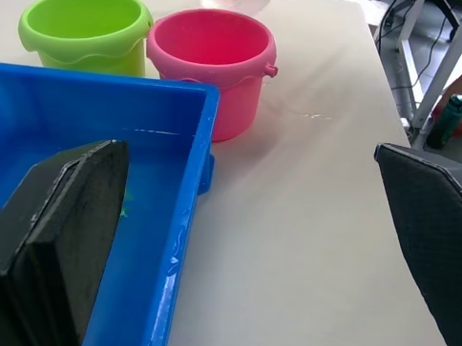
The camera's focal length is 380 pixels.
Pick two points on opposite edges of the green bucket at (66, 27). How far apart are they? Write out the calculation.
Physical size ~ 10.8 cm
Endpoints: (19, 23), (146, 36)
Size in the image = sqrt((146 - 19)**2 + (36 - 23)**2) = 128 px
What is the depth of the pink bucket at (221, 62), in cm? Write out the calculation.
Physical size ~ 12.0 cm
Endpoints: (180, 12), (257, 105)
Size in the image = sqrt((257 - 180)**2 + (105 - 12)**2) = 121 px
Distance from the camera = focal length * physical size / size in the image = 380 * 12.0 / 121 = 37.7 cm
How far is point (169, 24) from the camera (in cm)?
35.6
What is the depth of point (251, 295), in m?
0.250
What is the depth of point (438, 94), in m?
1.447
